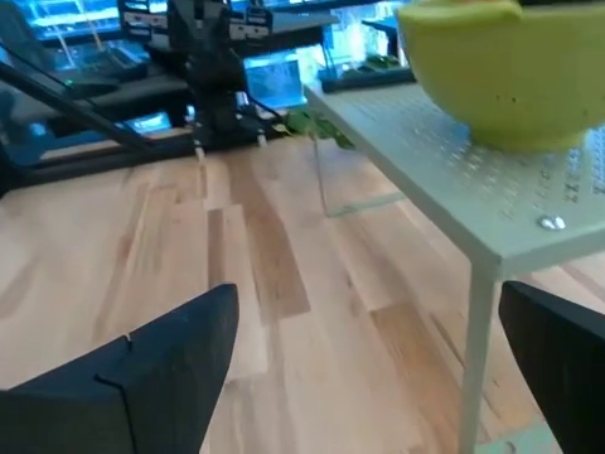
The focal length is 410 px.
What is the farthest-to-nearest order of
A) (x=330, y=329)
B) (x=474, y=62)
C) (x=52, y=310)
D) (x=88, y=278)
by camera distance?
(x=88, y=278)
(x=52, y=310)
(x=330, y=329)
(x=474, y=62)

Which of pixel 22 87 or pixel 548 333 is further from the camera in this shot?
pixel 22 87

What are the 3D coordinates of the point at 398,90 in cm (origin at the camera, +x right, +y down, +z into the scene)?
(8.4, -11.8, 34.6)

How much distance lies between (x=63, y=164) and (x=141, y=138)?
0.443ft

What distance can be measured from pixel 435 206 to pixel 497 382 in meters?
0.157

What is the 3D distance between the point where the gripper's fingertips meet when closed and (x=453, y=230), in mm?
74

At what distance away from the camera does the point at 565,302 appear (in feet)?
0.283

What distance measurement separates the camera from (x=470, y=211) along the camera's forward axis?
0.546 ft

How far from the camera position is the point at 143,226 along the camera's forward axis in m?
0.526

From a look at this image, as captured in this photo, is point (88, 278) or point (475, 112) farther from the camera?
point (88, 278)

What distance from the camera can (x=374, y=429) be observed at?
0.820 feet

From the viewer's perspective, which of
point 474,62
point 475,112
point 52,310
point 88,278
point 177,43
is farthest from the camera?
point 177,43

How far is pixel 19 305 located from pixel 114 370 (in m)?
0.436

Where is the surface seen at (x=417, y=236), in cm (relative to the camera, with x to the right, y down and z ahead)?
(12.1, 1.0, 41.8)

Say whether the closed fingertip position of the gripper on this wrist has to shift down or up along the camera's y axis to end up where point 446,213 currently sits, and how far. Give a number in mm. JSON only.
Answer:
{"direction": "up", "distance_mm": 25}

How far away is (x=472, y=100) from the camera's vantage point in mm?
188

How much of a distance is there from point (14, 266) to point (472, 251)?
513 mm

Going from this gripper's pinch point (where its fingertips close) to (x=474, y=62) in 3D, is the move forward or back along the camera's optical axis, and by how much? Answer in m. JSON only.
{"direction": "forward", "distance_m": 0.058}

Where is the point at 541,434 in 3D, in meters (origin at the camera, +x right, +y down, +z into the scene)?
(0.141, 0.122, 0.227)

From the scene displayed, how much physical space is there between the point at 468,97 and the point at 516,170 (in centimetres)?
4.3

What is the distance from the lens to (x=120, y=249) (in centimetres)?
48.5

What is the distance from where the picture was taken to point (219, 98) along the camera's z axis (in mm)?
694

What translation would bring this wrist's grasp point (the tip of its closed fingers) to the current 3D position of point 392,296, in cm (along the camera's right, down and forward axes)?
(5.8, 4.1, 23.9)

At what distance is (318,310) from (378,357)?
0.071 meters

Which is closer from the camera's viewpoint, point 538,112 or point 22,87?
point 538,112

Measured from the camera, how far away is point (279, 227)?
47.5cm

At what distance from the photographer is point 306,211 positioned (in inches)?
19.59
